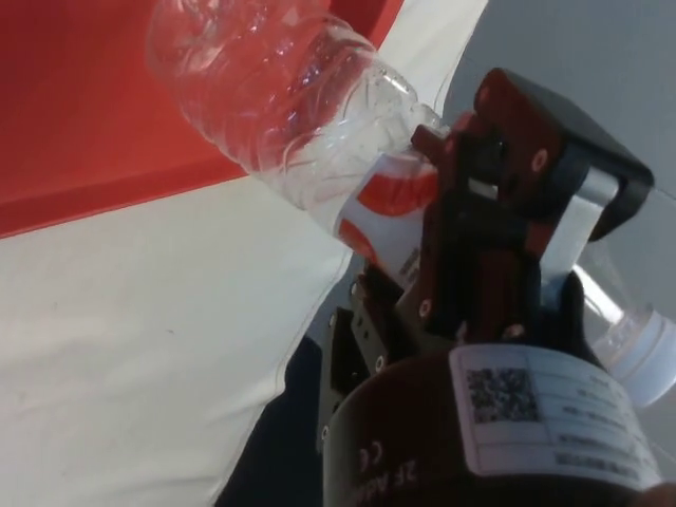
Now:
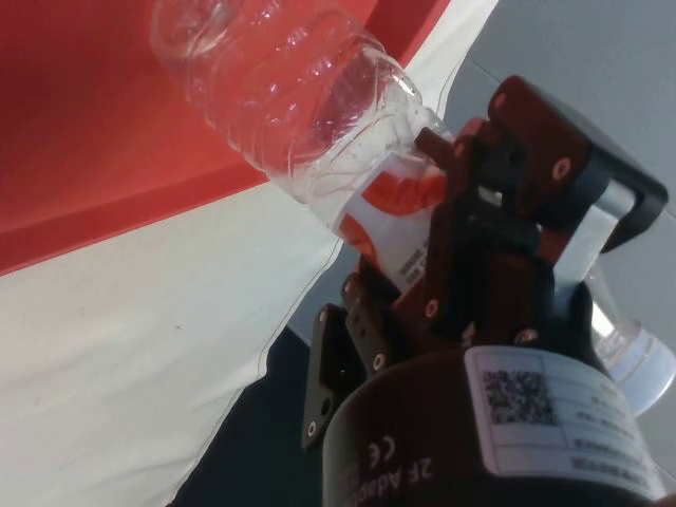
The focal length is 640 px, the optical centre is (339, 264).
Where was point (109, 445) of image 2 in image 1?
[115, 453]
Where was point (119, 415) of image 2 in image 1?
[121, 421]
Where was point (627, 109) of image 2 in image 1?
[655, 112]
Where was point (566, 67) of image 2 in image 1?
[588, 72]
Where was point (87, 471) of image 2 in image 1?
[94, 479]
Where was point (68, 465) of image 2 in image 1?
[70, 470]
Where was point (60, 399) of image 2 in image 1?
[47, 398]
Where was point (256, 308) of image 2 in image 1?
[263, 318]
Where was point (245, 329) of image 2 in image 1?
[254, 339]
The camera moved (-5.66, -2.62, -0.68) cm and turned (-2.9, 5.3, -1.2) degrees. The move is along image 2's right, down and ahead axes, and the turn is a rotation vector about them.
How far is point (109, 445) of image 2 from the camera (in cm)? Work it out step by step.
Same point in image 1: (115, 453)
Lens distortion: small
Corrected for the turn = (115, 453) rotated by (2.9, -5.3, 1.2) degrees = (46, 419)
Parallax in x = 46 - 109 = -63 px
Pixels from centre = 46 - 339 = -293 px
Depth = (focal length * move right - pixels from centre * move ahead) / parallax = (640 * (-5.66) - (-293) * (-0.68)) / (-63) = (-3622.4 - 199.24) / (-63) = -3821.64 / (-63) = 60.7 cm
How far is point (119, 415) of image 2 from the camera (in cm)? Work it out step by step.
Same point in image 1: (121, 421)
Lens distortion: small
Corrected for the turn = (121, 421) rotated by (2.9, -5.3, 1.2) degrees = (52, 387)
Parallax in x = 52 - 119 = -67 px
Pixels from centre = 52 - 339 = -287 px
Depth = (focal length * move right - pixels from centre * move ahead) / parallax = (640 * (-5.66) - (-287) * (-0.68)) / (-67) = (-3622.4 - 195.16) / (-67) = -3817.56 / (-67) = 57.0 cm
